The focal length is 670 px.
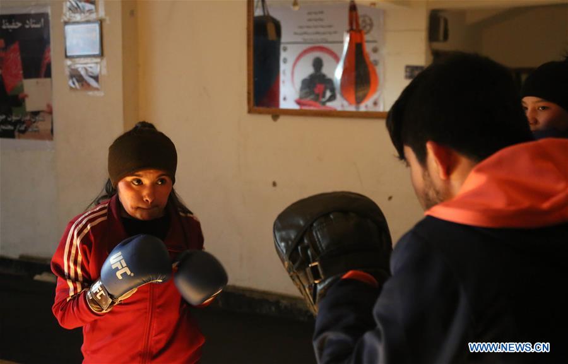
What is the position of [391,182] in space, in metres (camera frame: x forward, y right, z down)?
(3.73, 0.60, 0.00)

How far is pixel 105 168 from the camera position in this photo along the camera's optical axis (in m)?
4.45

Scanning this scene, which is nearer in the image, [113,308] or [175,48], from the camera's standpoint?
[113,308]

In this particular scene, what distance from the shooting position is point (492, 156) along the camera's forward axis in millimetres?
960

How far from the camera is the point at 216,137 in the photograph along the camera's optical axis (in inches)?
165

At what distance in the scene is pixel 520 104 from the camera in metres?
1.06

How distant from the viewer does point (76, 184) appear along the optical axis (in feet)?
15.0

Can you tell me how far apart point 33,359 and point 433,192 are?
298 cm

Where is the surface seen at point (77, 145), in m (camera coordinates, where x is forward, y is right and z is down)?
(4.53, -1.40, -0.25)

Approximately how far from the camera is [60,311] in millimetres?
1760

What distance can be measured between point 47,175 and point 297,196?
1951mm

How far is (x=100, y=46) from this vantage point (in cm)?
432

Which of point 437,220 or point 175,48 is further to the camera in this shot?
point 175,48

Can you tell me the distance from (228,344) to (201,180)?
1.10 metres

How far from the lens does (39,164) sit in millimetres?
4789

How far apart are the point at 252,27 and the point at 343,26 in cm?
59

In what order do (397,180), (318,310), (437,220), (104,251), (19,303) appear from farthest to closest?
(19,303)
(397,180)
(104,251)
(318,310)
(437,220)

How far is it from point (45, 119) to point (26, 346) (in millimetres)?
1749

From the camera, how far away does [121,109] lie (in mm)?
4285

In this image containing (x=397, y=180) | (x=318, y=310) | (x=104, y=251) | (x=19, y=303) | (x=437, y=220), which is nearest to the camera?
(x=437, y=220)

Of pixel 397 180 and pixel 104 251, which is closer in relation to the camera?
pixel 104 251

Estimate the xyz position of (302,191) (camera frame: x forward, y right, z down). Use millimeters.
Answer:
(3979, 111, 57)

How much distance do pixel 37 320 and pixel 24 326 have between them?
125 millimetres
